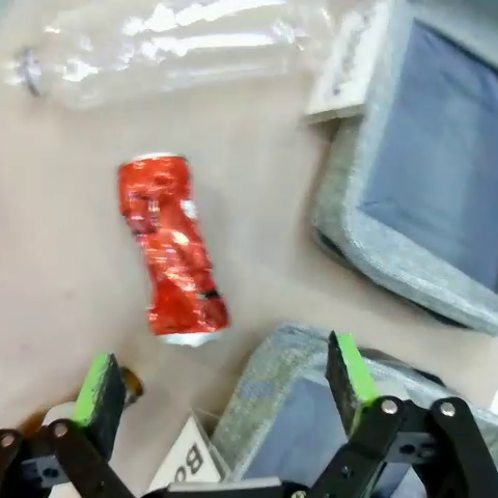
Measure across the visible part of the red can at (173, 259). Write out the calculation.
Real size ≈ 12.6 cm
Edges: (145, 155), (196, 345)
Size in pixels = √((196 − 145)² + (345 − 155)²) = 197 px
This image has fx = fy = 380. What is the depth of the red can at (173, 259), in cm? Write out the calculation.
Distance = focal length × real size ÷ size in pixels = 380 × 12.6 ÷ 197 = 24.3 cm
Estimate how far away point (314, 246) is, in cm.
28.5
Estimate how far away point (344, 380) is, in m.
0.119
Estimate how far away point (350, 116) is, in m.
0.228
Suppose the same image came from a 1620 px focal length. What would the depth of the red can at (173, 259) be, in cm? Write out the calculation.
Distance = focal length × real size ÷ size in pixels = 1620 × 12.6 ÷ 197 = 103.6 cm
